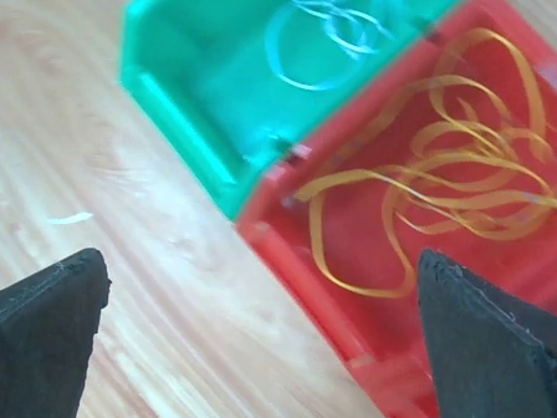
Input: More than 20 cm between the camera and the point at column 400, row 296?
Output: yep
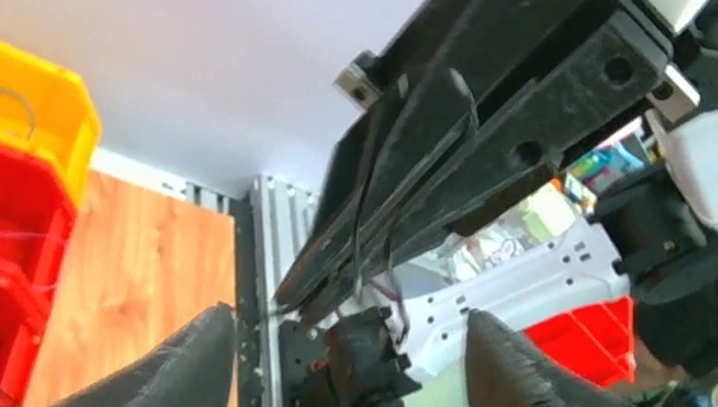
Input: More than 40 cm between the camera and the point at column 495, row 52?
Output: nope
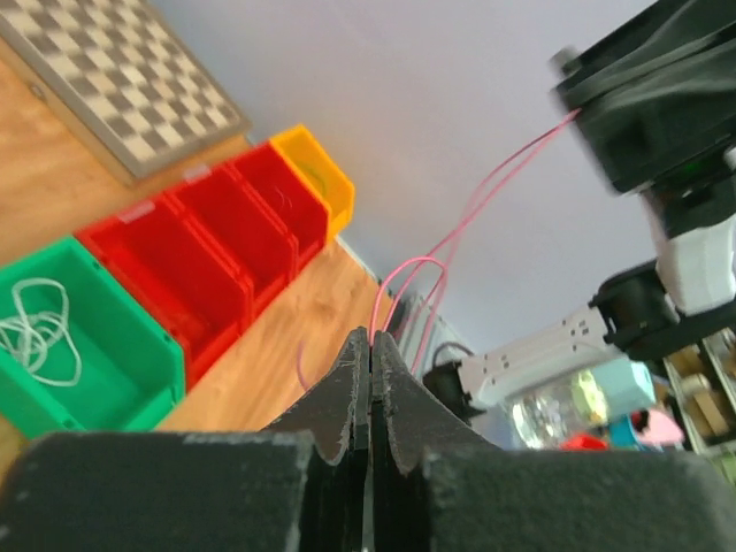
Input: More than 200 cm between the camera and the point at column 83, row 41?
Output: nope
